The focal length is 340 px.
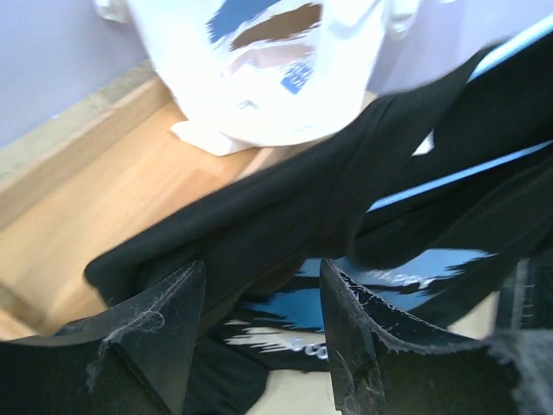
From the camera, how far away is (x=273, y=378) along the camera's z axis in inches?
14.08

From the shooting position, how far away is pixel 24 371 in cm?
4.6

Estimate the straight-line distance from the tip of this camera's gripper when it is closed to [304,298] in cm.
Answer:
22.8

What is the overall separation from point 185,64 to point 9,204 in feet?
1.02

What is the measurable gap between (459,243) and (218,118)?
1.264 feet

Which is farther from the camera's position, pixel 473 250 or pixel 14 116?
pixel 14 116

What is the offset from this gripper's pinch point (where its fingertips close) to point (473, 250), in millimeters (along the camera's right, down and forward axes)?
(166, 8, 125)

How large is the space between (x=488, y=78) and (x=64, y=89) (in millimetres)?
594

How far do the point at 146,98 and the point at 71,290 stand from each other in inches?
11.91

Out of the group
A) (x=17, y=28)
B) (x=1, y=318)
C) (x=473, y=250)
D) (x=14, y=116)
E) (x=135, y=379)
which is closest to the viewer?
(x=135, y=379)

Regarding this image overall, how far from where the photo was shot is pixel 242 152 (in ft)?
1.72

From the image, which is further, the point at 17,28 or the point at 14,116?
the point at 14,116

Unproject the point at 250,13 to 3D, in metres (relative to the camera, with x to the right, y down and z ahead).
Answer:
(-0.047, -0.298, 0.505)

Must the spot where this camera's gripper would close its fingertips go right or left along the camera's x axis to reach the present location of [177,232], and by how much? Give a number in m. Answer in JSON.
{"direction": "left", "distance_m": 0.029}

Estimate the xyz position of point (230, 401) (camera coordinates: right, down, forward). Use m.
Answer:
(-0.048, 0.180, 0.313)

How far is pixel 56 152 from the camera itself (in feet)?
1.38

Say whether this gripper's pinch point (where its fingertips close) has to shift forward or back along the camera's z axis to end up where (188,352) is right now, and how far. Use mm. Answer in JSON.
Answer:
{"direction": "back", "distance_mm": 29}

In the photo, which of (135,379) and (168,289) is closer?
(135,379)

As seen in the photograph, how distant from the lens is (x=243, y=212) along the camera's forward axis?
12.1 centimetres

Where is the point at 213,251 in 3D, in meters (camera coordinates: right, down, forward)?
(-0.027, 0.017, 0.137)

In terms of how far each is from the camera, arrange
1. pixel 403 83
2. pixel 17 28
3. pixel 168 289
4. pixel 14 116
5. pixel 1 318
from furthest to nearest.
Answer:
pixel 403 83, pixel 14 116, pixel 17 28, pixel 1 318, pixel 168 289

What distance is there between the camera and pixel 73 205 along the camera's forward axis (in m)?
0.43

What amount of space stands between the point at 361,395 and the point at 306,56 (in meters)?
0.53

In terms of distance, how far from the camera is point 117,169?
47.6 centimetres

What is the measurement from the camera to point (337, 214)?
0.13 m

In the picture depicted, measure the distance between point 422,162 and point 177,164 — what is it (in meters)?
0.41

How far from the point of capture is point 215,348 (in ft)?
1.05
